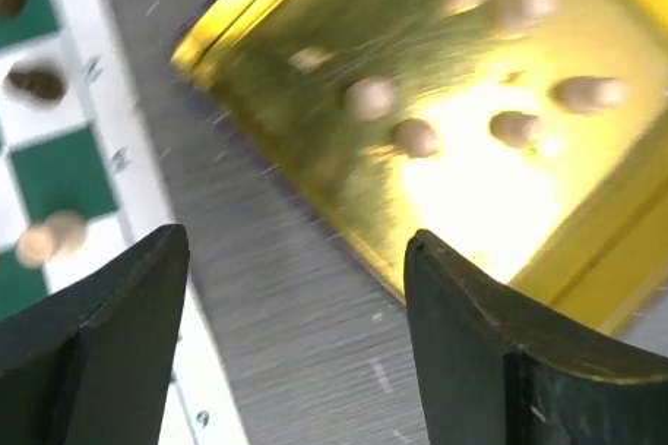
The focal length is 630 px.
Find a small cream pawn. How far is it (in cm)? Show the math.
Pixel: (54, 237)
Edge pixels: (15, 253), (85, 223)
Size in the image = √((85 - 15)² + (253 - 223)²) = 76 px
True size ≈ 2.8 cm
Distance from the camera = focal length × true size / size in the image = 630 × 2.8 / 76 = 23.2 cm
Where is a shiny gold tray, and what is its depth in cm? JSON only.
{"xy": [377, 40], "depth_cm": 24.8}
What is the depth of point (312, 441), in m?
0.258
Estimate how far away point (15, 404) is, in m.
0.061
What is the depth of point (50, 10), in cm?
24.6
